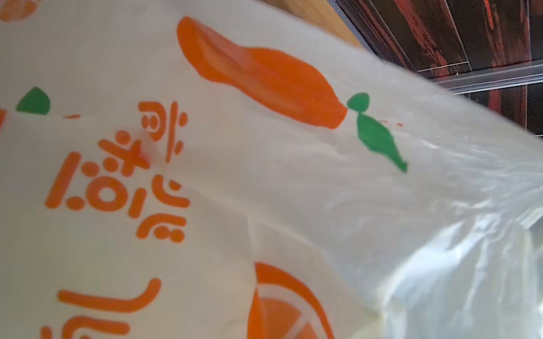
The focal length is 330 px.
1. what is distance of the spot at pixel 462,24 to the camera
Reply in plain English.
The distance from the camera to the spot at pixel 462,24 comes out to 57.2 cm.
2. Determine whether the spot at pixel 432,10 is positioned farther from the camera than the spot at pixel 484,81. Reply YES or NO.
NO
3. Say the depth of the spot at pixel 525,115. Reply in plain English.
The depth of the spot at pixel 525,115 is 65.3 cm.
4. At what distance from the camera does the spot at pixel 495,17 appear? Reply in plain English.
Relative to the camera, the spot at pixel 495,17 sits at a depth of 54.3 cm.
5. How distant is the spot at pixel 525,115 from the spot at pixel 495,17? Reply in plain English.
The actual distance between the spot at pixel 495,17 and the spot at pixel 525,115 is close to 23.2 cm.
6. How much distance lies between the spot at pixel 432,10 and the spot at pixel 462,24, point to point? Reply in plain English.
The distance from the spot at pixel 432,10 to the spot at pixel 462,24 is 6.8 cm.
